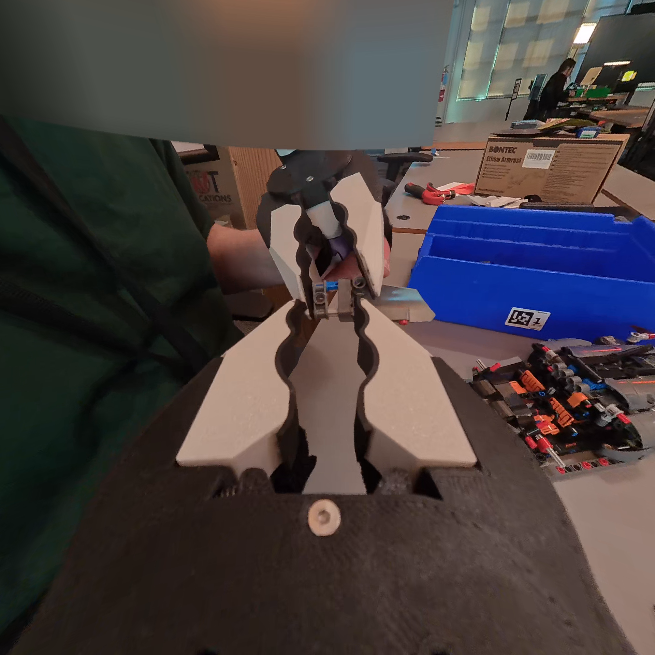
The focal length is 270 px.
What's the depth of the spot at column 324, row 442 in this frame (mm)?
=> 271mm
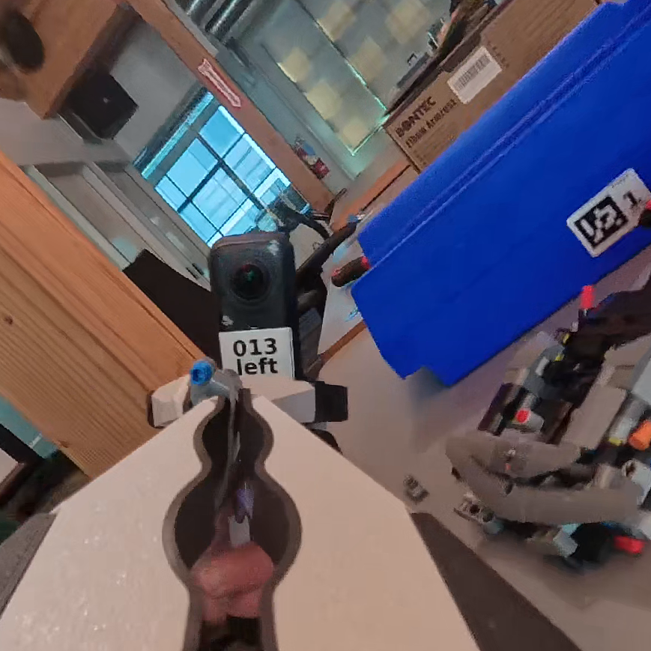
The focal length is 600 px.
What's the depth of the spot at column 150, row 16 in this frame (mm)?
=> 5096mm
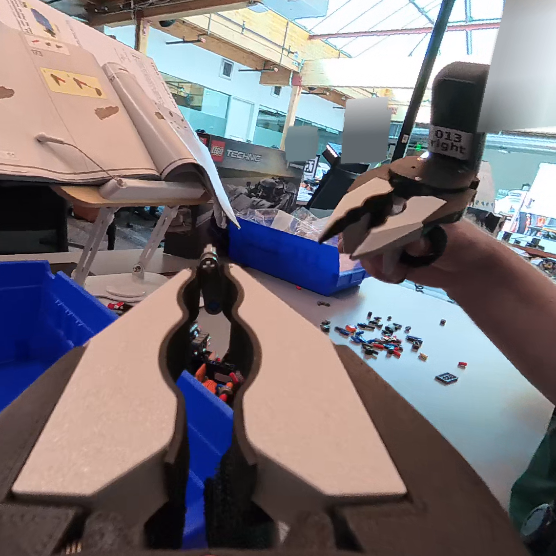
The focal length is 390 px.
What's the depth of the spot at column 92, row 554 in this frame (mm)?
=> 45mm
